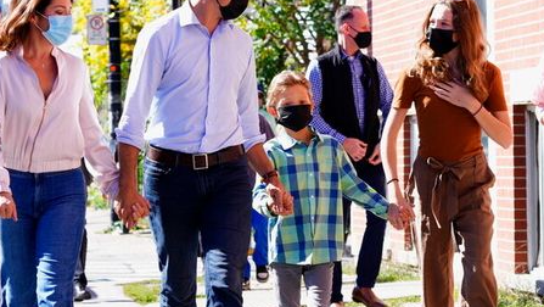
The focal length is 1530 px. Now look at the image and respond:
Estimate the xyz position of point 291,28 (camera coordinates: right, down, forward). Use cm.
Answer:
(29, -186, 2289)

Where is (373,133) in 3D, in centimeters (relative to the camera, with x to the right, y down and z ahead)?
(69, -14, 1051)

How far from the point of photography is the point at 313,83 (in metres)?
10.4

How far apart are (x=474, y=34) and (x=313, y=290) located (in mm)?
1367

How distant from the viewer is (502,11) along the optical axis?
1191 cm

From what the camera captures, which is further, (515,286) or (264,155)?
(515,286)

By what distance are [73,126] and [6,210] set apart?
52 cm

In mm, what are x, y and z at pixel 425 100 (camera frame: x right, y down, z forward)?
(707, -244, 7048)

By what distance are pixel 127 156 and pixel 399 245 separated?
8852 millimetres

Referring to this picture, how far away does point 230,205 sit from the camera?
6.28 m

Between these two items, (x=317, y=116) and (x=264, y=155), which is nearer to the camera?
(x=264, y=155)

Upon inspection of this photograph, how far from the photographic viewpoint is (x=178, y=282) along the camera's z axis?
6.36 metres

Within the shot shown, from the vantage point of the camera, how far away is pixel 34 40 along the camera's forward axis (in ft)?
20.9

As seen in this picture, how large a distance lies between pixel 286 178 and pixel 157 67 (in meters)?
0.96

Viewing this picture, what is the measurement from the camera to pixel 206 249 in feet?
20.7

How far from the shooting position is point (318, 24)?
889 inches

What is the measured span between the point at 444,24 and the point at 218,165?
1.36 meters

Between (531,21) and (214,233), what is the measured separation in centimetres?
559

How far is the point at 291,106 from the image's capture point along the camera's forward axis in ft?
22.5

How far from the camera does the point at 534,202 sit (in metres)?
11.7
